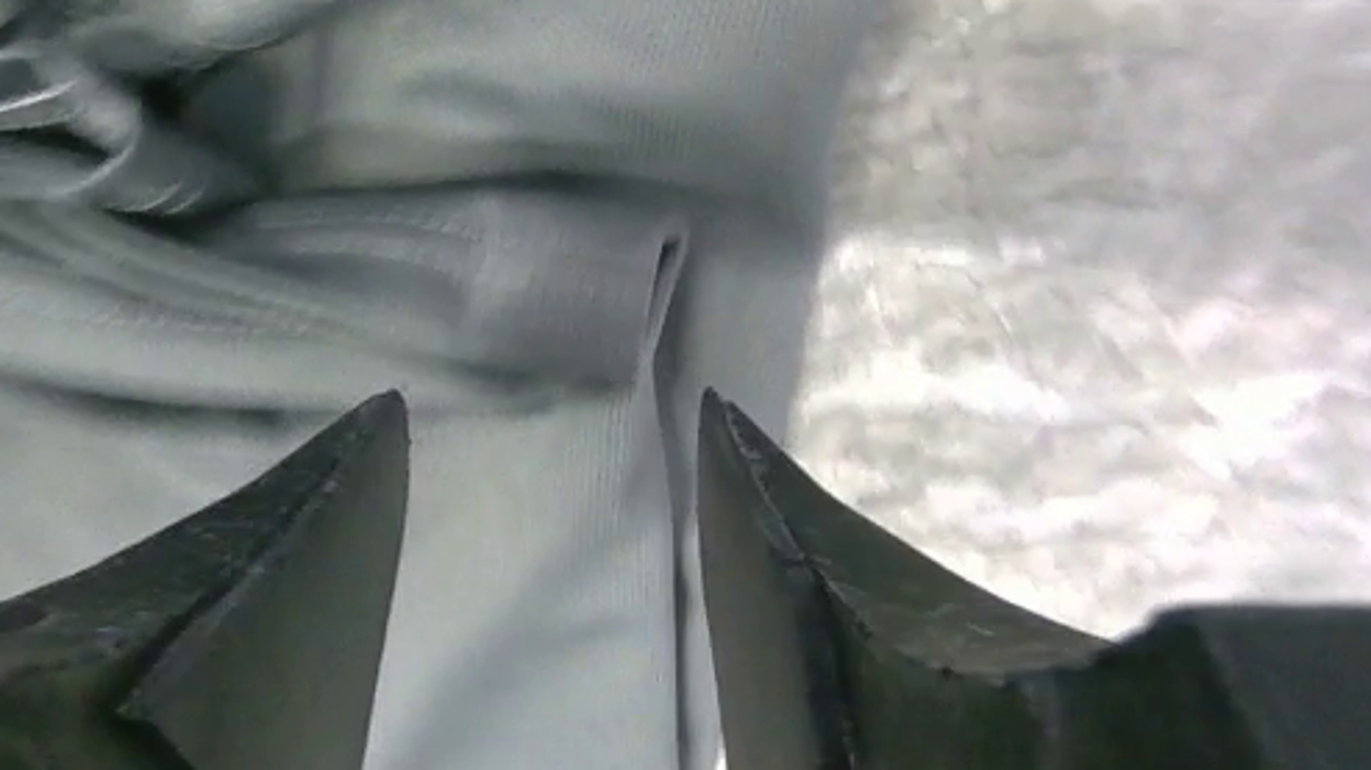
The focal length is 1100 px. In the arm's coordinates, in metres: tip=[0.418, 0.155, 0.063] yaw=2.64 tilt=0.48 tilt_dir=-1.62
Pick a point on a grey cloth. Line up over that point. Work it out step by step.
Grey cloth: pixel (260, 29)
Spot straight below the gripper: (586, 345)
Gap right in the picture ~ -0.050 m
Gap up in the picture ~ 0.046 m
Picture right, in the arm's axes = (cos(yaw), sin(yaw)) = (cos(2.64), sin(2.64)) = (-0.877, 0.481)
Picture up, in the arm's axes = (-sin(yaw), cos(yaw)) = (-0.481, -0.877)
Move = gap right * picture right + gap up * picture up = -0.050 * (-0.877, 0.481) + 0.046 * (-0.481, -0.877) = (0.022, -0.064) m
New position = tip + move = (0.418, 0.155) + (0.022, -0.064) = (0.440, 0.091) m
Length of the move = sqrt(0.022**2 + (-0.064)**2) = 0.068 m
Lined up before the move (within 0.02 m)? 0.068 >= 0.02, so no
